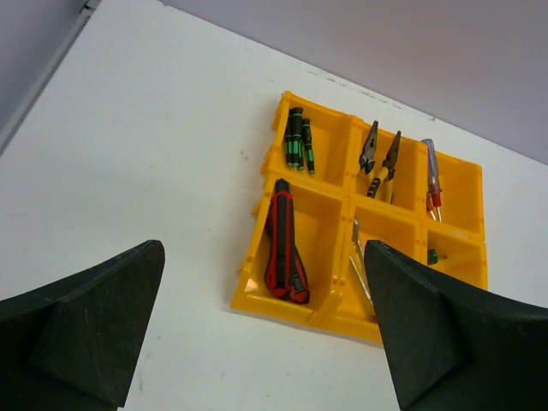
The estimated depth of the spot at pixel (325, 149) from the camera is 57 centimeters.
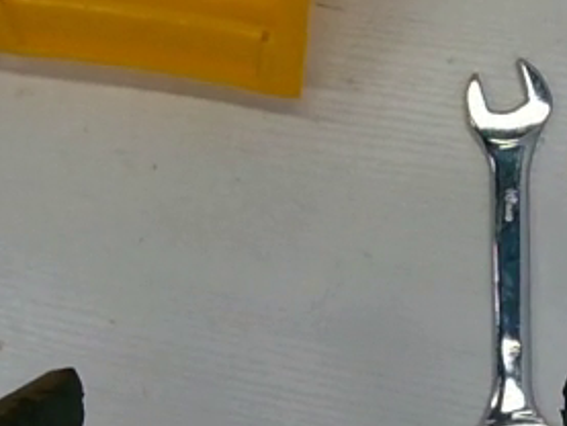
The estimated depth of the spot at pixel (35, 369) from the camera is 34 centimeters.
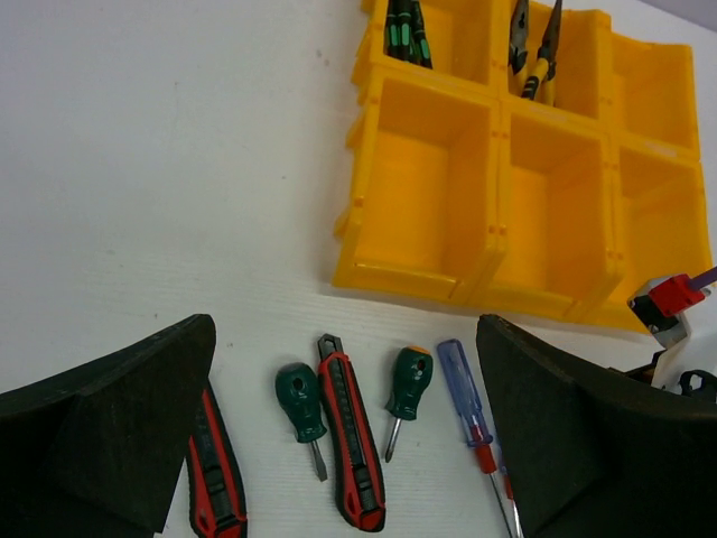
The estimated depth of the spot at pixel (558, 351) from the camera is 11 centimeters.
